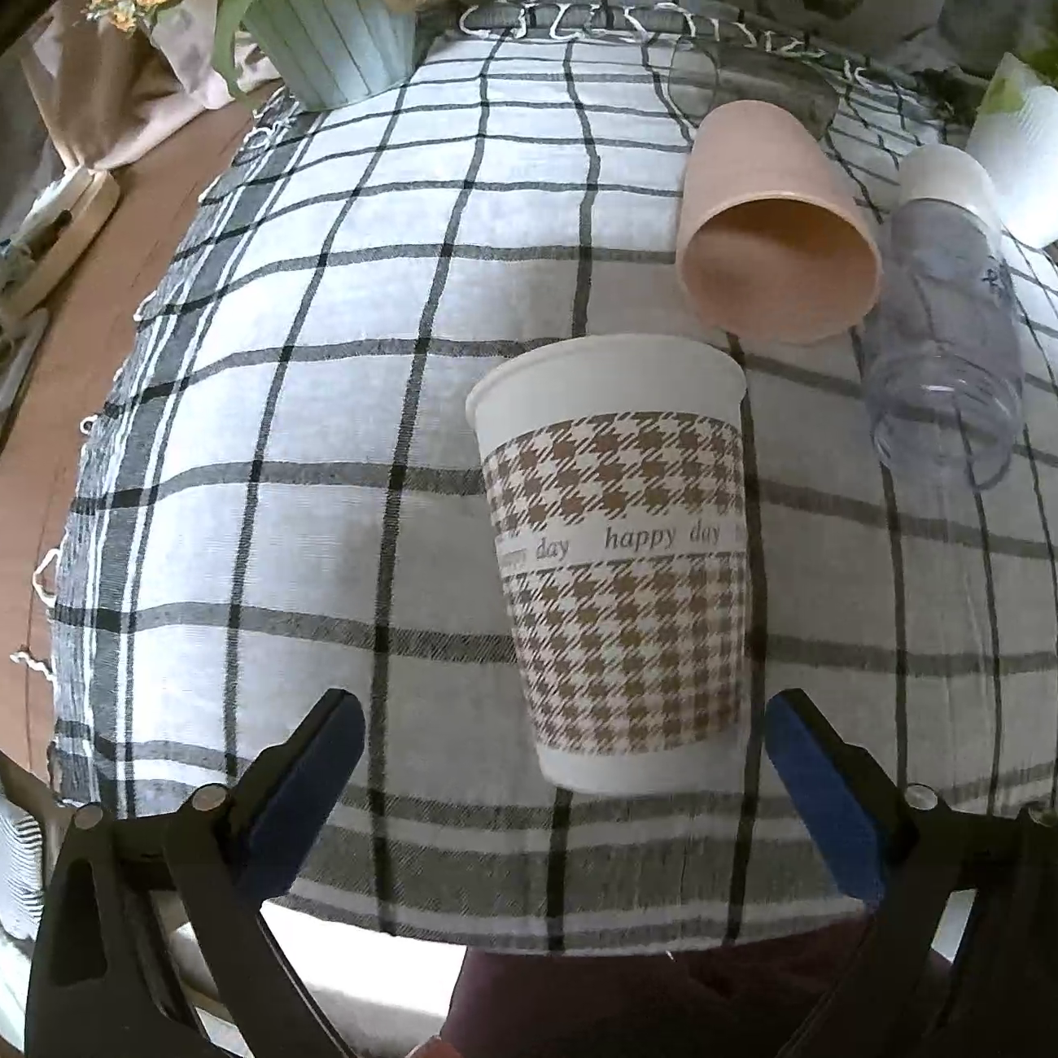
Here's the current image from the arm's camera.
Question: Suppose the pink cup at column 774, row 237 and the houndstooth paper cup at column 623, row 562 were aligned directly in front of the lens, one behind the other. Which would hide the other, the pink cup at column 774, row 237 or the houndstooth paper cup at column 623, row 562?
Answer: the houndstooth paper cup

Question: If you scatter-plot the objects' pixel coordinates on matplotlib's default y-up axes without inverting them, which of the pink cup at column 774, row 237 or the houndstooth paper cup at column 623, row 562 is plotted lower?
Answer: the pink cup

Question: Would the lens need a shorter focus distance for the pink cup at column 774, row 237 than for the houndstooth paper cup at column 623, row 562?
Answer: no

